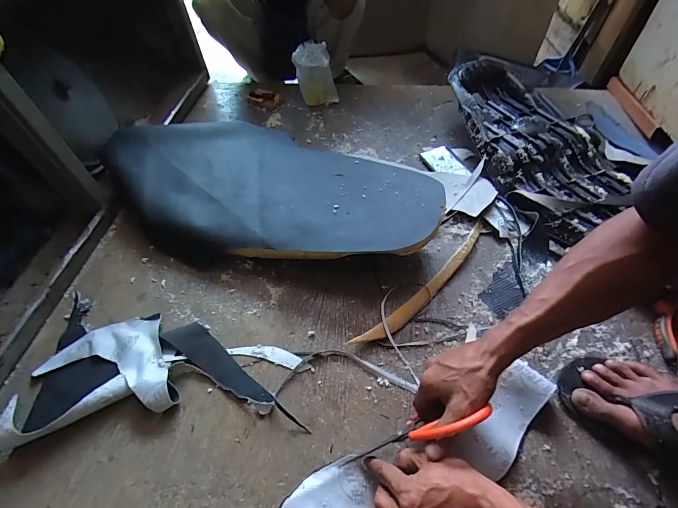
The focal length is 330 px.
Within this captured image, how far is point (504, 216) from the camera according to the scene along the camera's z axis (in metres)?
0.68

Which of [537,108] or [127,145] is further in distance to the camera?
[537,108]

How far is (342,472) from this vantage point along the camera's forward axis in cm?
42.7

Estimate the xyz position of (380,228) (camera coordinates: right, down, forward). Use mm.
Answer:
(70, -42, 554)

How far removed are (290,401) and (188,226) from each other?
1.197 ft

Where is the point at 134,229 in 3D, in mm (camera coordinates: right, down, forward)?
(-418, -51, 679)

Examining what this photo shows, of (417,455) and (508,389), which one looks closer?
(417,455)

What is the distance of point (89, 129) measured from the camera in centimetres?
68.5

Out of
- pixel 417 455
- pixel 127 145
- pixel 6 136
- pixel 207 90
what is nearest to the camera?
pixel 417 455

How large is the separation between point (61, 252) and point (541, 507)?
882 mm

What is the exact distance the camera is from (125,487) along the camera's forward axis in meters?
0.43

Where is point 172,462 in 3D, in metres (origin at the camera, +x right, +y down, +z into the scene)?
(-0.224, 0.281, 0.446)

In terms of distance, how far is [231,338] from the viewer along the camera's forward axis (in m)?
0.54

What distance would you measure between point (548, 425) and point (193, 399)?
1.650 ft

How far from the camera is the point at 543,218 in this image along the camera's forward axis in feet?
2.04

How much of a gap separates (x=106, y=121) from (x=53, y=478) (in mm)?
683

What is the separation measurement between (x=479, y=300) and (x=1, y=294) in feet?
2.69

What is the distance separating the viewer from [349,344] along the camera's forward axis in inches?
20.59

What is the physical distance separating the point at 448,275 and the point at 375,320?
0.16 m

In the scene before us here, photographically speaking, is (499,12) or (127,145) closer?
(127,145)

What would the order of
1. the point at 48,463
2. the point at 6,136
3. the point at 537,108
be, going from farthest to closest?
the point at 537,108 > the point at 6,136 > the point at 48,463

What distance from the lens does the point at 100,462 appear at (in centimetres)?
44.7

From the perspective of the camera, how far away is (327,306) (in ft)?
1.89
